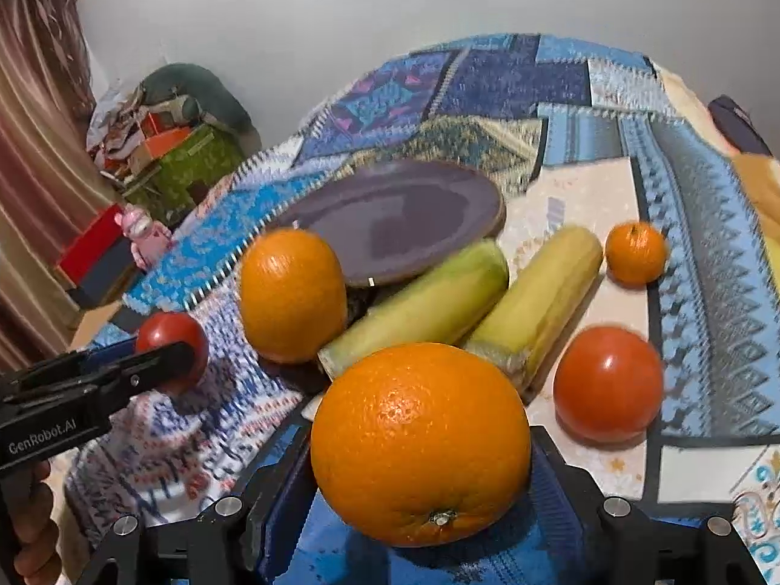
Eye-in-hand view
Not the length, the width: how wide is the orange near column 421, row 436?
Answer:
6.1 cm
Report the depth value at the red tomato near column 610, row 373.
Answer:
12.4 cm
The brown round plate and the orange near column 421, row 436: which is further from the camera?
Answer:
the brown round plate
